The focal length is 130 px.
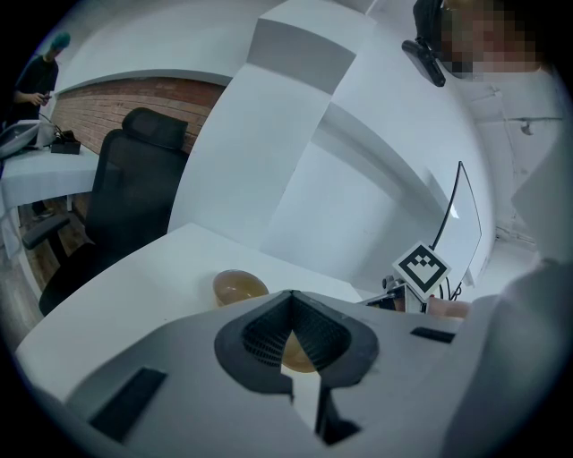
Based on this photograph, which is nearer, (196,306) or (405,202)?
(196,306)

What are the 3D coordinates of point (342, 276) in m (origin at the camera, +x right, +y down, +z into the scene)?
(0.361, 0.323, 0.813)

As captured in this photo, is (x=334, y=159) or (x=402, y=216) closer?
(x=334, y=159)

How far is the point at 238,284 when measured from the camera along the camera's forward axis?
0.928 feet

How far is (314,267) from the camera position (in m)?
0.78

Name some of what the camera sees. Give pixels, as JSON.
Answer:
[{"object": "held bowl", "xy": [300, 351]}, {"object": "black office chair", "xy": [134, 197]}]

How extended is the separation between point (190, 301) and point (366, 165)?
0.92m

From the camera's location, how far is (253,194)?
1.583 feet

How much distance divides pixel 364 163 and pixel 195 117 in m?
0.96

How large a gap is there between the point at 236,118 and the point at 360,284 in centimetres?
116.8

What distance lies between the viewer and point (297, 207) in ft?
2.24

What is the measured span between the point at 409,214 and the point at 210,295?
1.16m

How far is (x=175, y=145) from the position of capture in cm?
46.5

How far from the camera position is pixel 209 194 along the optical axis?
1.532 feet

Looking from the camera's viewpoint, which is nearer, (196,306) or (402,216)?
(196,306)

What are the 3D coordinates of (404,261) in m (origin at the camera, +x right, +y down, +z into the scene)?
(0.153, 0.045, 0.141)

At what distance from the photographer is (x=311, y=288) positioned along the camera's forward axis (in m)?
0.45

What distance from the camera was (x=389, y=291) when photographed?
5.40 inches
